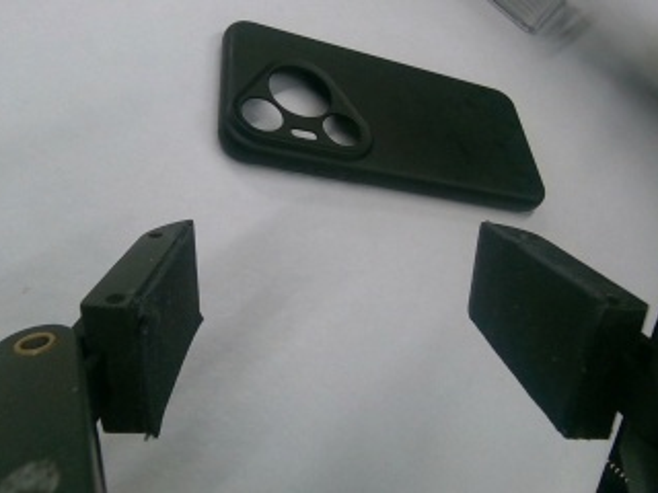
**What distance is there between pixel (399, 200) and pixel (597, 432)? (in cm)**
13.7 cm

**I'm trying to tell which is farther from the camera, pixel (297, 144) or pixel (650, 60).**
pixel (650, 60)

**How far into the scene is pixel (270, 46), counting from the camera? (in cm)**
20.3 cm

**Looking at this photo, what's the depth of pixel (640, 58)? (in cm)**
37.8 cm

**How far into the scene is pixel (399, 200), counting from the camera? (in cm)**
20.5 cm

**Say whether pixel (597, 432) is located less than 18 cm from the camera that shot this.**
yes

